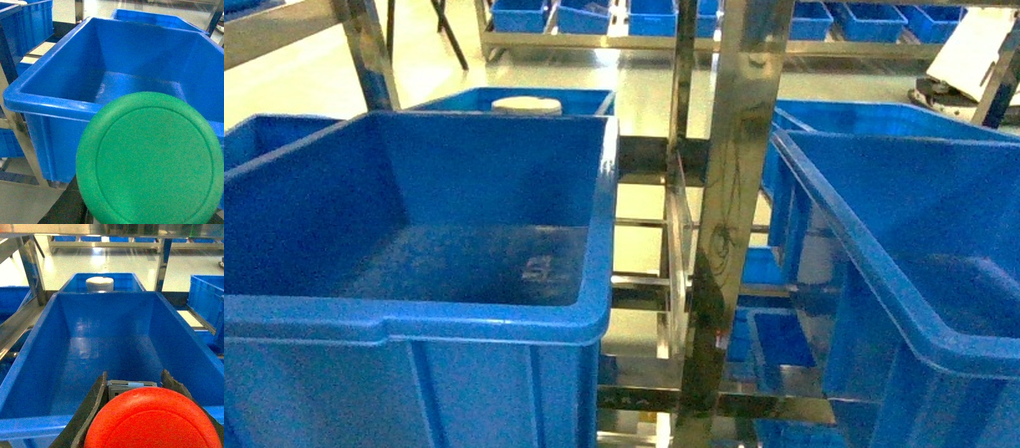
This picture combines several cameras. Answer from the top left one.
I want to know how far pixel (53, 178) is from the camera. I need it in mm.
297mm.

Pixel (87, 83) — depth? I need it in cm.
58.4cm.

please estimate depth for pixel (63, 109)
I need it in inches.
7.3in.

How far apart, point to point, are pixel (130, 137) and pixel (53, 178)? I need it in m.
0.269m.

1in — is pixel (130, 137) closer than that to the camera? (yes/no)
No.

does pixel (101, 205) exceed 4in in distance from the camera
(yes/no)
No.

